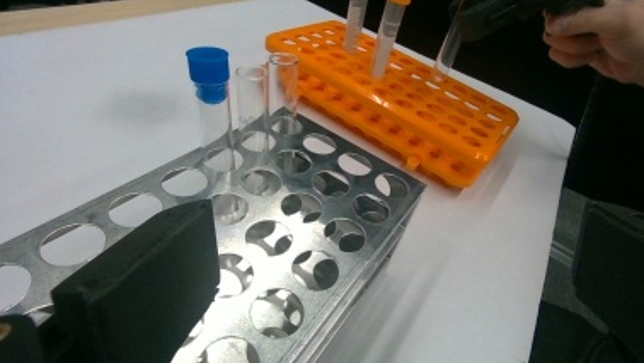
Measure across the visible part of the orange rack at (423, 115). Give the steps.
True size ≈ 23.5 cm
Opposite edges: (268, 39), (494, 156)
Size in the image = √((494 - 268)² + (156 - 39)²) = 254 px
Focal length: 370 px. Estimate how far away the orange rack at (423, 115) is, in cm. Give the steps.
Distance = focal length · true size / size in the image = 370 · 23.5 / 254 = 34.2 cm
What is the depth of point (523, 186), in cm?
36.6
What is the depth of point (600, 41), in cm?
31.4
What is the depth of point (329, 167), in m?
0.192
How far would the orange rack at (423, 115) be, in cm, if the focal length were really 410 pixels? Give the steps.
Distance = focal length · true size / size in the image = 410 · 23.5 / 254 = 37.9 cm
